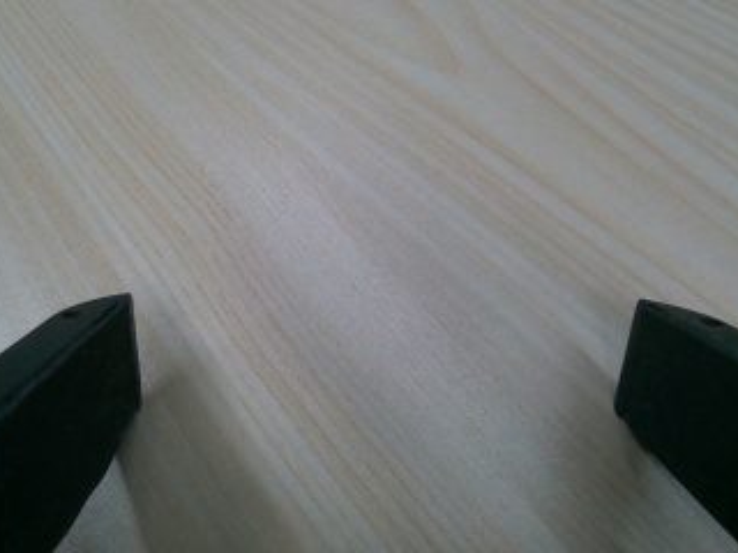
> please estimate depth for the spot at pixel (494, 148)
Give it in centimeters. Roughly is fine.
13
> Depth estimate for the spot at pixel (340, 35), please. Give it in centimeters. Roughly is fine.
15
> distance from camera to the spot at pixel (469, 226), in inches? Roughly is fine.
5
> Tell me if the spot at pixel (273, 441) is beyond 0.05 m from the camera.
Yes.
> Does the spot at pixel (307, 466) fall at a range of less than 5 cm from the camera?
No.
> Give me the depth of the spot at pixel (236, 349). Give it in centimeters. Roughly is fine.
10
